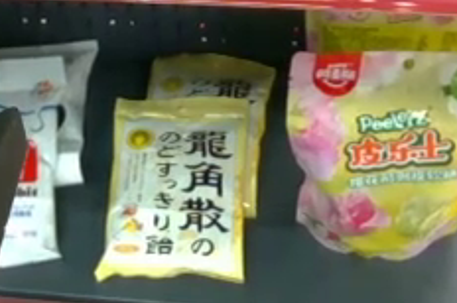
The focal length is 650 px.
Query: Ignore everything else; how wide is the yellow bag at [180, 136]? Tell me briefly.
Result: To grasp the yellow bag at [180, 136], the gripper must open about 12 cm.
